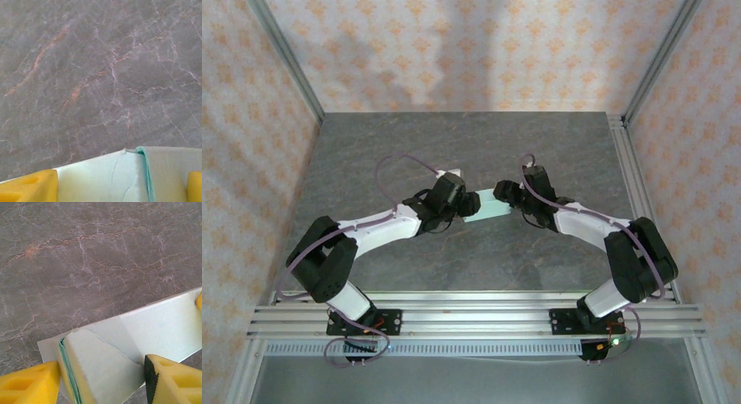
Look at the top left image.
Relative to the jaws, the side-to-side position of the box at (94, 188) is 1.2 cm left.
